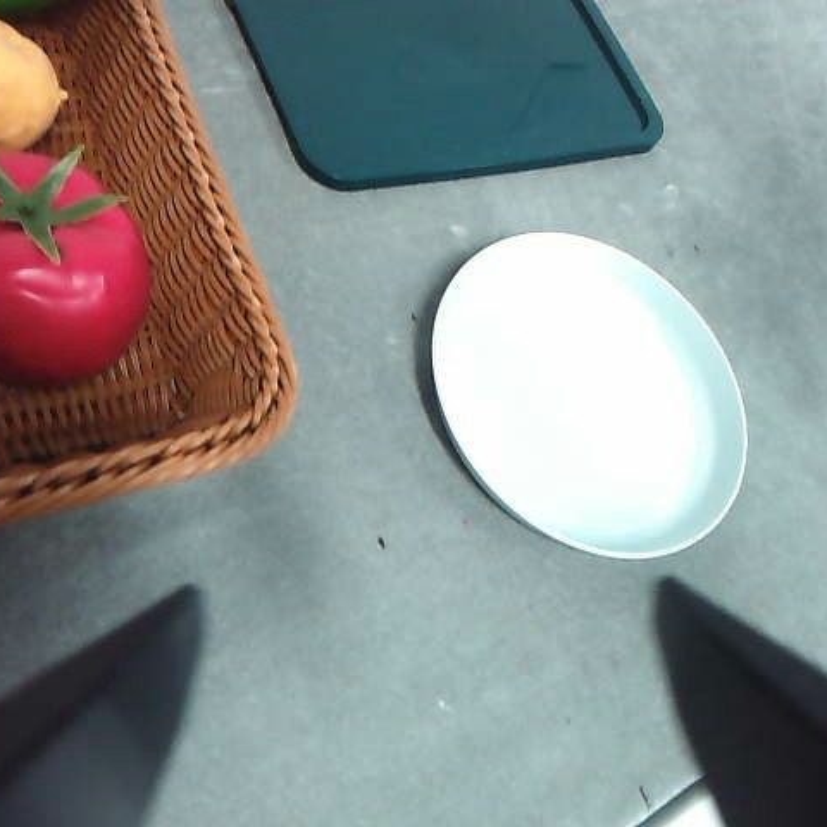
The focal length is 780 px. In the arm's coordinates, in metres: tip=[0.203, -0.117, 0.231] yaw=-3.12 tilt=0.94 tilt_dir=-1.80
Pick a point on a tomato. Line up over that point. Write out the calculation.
Tomato: at (30, 257)
Where the gripper would land: (259, 767)
Gap right in the picture ≈ -0.102 m
Gap up in the picture ≈ 0.140 m
Picture right, in the arm's axes = (cos(yaw), sin(yaw)) = (cos(-3.12), sin(-3.12)) = (-1.000, -0.022)
Picture up, in the arm's axes = (-sin(yaw), cos(yaw)) = (0.022, -1.000)
Move = gap right × picture right + gap up × picture up = -0.102 × (-1.000, -0.022) + 0.140 × (0.022, -1.000) = (0.105, -0.138) m
Goal = tip + move = (0.203, -0.117) + (0.105, -0.138) = (0.308, -0.255) m
Length of the move = √(0.105² + (-0.138)²) = 0.173 m
Lined up before moving (within 0.02 m)? 0.173 ≥ 0.02, so no
